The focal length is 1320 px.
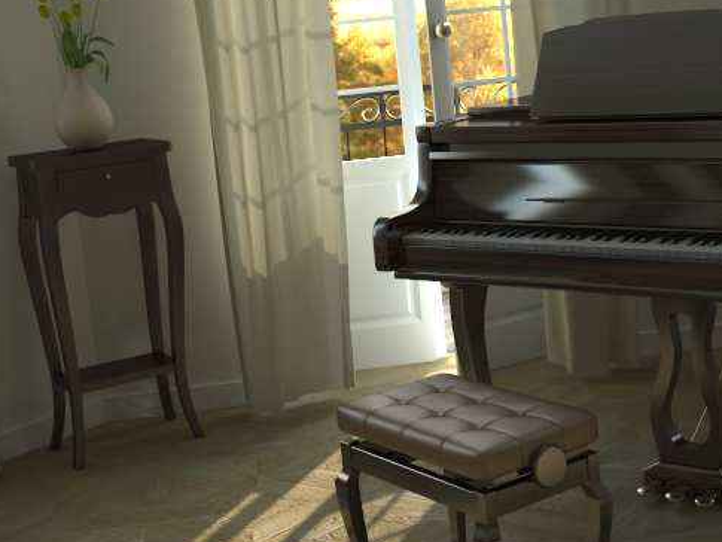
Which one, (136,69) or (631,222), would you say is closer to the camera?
(631,222)

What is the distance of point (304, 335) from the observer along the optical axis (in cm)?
523

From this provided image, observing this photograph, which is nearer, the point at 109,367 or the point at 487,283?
the point at 487,283

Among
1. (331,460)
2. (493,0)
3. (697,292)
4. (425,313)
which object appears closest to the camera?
(697,292)

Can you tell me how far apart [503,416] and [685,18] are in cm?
126

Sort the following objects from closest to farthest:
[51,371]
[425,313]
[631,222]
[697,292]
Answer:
[697,292] → [631,222] → [51,371] → [425,313]

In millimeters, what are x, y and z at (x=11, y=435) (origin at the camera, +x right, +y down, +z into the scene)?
(-1302, 610, 4996)

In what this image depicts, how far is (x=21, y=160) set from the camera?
465 cm

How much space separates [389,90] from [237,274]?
1040 mm

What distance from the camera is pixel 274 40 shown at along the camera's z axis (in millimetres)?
4953

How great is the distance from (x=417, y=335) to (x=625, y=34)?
7.50ft

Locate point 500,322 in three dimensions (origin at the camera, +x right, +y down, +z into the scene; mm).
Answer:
(584, 213, 5504)

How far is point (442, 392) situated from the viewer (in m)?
3.33

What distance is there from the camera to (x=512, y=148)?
12.7 feet

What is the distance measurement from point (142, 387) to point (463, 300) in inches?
67.9

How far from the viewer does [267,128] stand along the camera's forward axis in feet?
16.4

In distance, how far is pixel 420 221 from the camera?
4.00 meters

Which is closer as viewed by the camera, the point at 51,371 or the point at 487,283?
the point at 487,283

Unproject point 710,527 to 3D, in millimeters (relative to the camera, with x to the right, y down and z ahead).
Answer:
(983, 720, 3724)

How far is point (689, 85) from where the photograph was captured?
3514 millimetres

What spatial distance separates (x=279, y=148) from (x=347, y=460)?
1959mm

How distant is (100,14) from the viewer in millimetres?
5051

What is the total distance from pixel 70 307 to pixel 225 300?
0.60 meters
